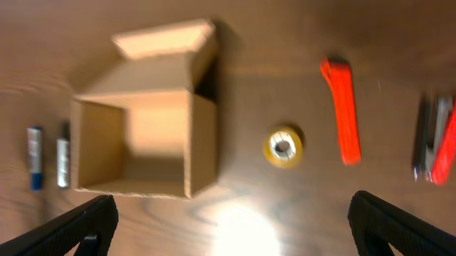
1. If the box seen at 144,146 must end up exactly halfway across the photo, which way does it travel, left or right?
Right
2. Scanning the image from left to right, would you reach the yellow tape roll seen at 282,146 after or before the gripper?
After
